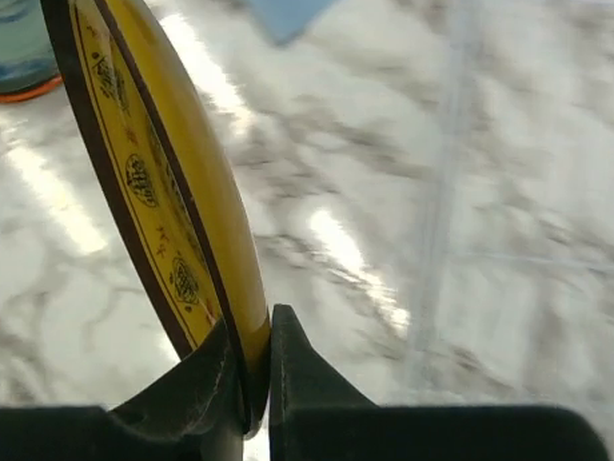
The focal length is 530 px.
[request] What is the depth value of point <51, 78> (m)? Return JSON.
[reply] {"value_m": 0.354}
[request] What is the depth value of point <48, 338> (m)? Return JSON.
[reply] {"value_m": 0.399}
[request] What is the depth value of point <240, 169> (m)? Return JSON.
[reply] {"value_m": 0.405}
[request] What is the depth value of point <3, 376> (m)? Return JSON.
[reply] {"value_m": 0.397}
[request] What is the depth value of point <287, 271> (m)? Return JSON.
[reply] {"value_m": 0.411}
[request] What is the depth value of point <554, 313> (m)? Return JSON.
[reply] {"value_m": 0.429}
